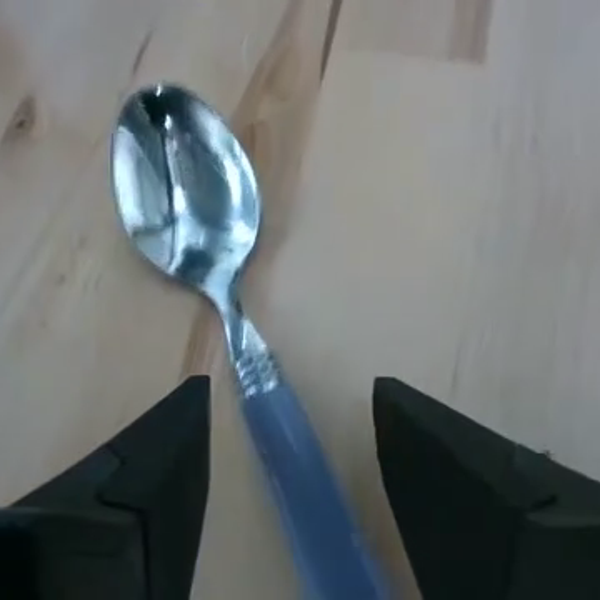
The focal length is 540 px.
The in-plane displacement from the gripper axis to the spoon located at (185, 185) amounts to 1.0 in left and 1.5 in up.
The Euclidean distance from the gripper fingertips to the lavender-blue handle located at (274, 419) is 0.4 in.
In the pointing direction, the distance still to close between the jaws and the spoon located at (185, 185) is 1.5 in.
